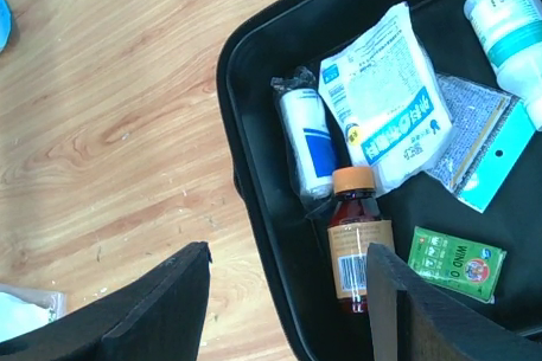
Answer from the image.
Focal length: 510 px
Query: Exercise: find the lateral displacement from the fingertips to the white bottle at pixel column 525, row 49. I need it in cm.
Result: 13.9 centimeters right
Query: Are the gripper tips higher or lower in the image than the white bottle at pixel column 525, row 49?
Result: lower
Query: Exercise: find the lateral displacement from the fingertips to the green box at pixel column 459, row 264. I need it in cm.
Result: 10.5 centimeters right
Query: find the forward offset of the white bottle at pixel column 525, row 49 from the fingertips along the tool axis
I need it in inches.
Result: 7.3 inches
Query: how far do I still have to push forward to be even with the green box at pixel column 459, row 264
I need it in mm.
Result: 95 millimeters
